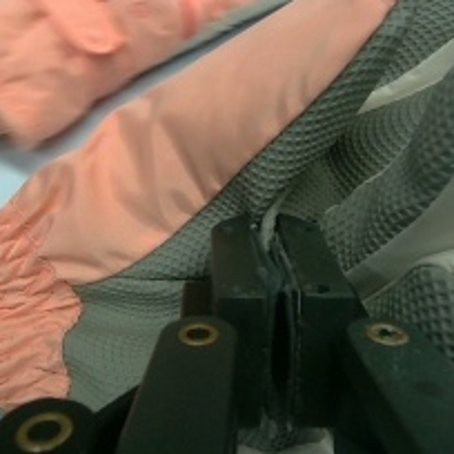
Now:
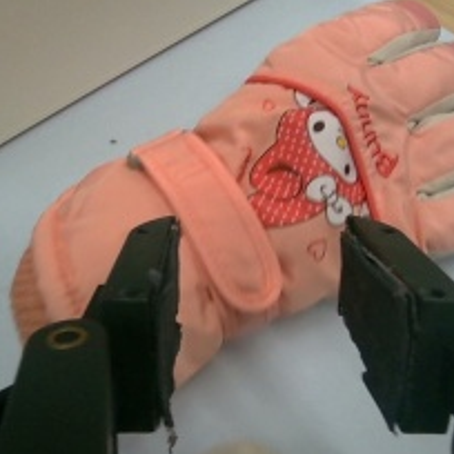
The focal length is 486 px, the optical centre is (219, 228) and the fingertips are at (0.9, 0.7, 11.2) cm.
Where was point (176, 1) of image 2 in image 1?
out of view
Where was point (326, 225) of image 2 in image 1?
out of view
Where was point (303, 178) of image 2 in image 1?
out of view
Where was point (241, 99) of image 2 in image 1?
out of view
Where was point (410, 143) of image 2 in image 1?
out of view
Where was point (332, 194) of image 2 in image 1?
out of view
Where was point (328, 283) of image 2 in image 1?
[160, 39]
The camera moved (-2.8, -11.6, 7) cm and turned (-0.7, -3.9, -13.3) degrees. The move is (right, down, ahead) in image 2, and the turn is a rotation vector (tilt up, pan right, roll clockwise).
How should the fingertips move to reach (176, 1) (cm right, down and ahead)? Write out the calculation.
In image 1: out of view, so can't triangulate
Estimated depth: about 24.6 cm
Right of the camera = (x - centre x) * depth / focal length = (176 - 219) * 24.6 / 486 = -2.2 cm
Down from the camera = (y - centre y) * depth / focal length = (1 - 228) * 24.6 / 486 = -11.5 cm
From the fingertips = (right, down, depth) - fingertips = (-2.2, -11.5, 24.6) - (0.9, 0.7, 11.2) = (-3.1, -12.2, 13.4) cm
Between the fingers? no
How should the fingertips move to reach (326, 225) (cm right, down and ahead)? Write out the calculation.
In image 1: out of view, so can't triangulate
Estimated depth: about 15.7 cm
Right of the camera = (x - centre x) * depth / focal length = (326 - 219) * 15.7 / 486 = 3.5 cm
Down from the camera = (y - centre y) * depth / focal length = (225 - 228) * 15.7 / 486 = -0.1 cm
From the fingertips = (right, down, depth) - fingertips = (3.5, -0.1, 15.7) - (0.9, 0.7, 11.2) = (2.6, -0.8, 4.5) cm
Between the fingers? no
